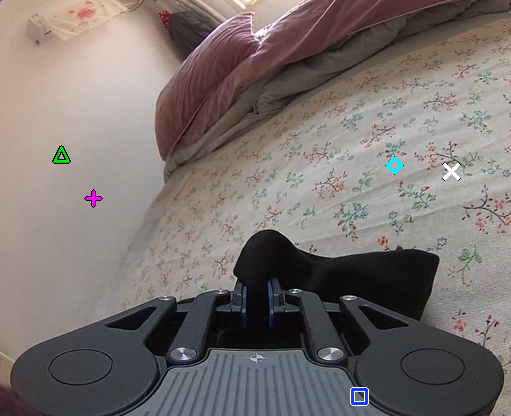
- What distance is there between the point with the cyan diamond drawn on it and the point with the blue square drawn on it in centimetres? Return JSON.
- {"estimate_cm": 29.4}
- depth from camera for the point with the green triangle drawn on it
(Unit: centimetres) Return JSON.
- {"estimate_cm": 129.5}
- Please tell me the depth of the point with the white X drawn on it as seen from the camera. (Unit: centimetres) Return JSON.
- {"estimate_cm": 20.8}
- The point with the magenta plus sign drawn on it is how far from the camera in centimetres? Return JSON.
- {"estimate_cm": 142.3}
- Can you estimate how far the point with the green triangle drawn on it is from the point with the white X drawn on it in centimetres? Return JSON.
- {"estimate_cm": 188.9}
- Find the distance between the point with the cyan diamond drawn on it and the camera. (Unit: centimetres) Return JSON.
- {"estimate_cm": 27.4}
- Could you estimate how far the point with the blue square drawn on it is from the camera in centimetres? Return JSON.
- {"estimate_cm": 3.9}
